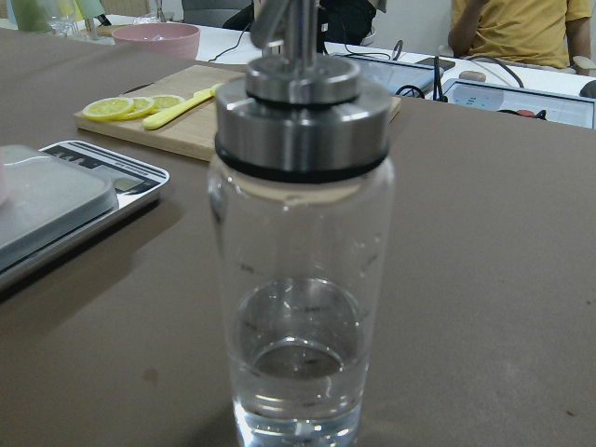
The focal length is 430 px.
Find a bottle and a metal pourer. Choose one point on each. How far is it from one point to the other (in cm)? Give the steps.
Bottle: at (301, 181), depth ≈ 11.7 cm
Metal pourer: at (301, 120), depth ≈ 11.1 cm
Difference across the image ≈ 1.5 cm
Depth difference = 11.7 − 11.1 = 0.6 cm
Distance = √(difference across the image² + depth difference²) = √(1.5² + 0.6²) = 1.6 cm
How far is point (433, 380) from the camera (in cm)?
23.5
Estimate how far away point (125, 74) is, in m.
0.684
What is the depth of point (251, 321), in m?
0.145
